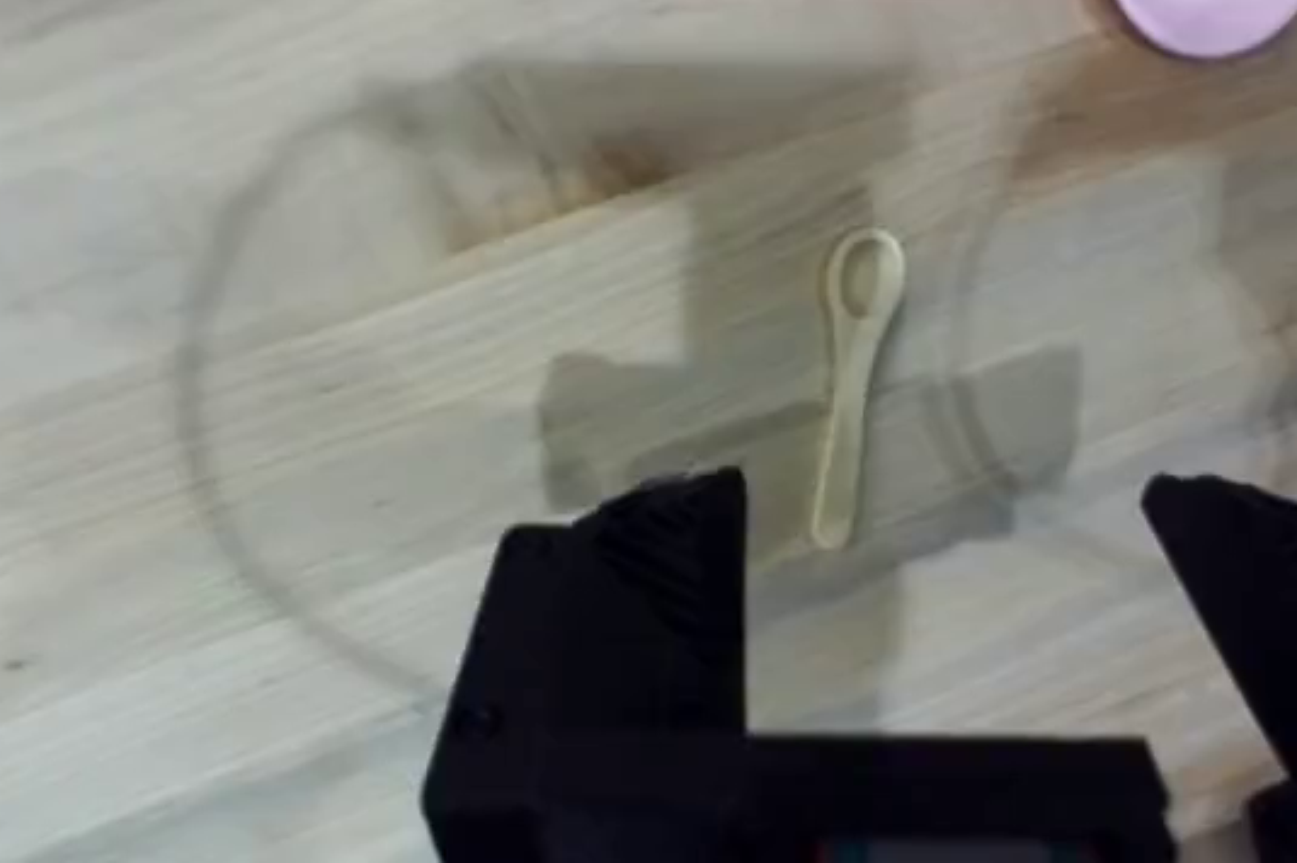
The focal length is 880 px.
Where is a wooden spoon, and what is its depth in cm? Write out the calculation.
Location: (852, 381)
Endpoints: (851, 533), (866, 228)
Apparent span = √((866 − 851)² + (533 − 228)²) = 305 px
True span ≈ 10.6 cm
Distance = focal length × true span / apparent span = 880 × 10.6 / 305 = 30.6 cm
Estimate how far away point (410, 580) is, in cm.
29.7
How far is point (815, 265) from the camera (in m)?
0.293
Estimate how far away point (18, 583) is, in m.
0.277
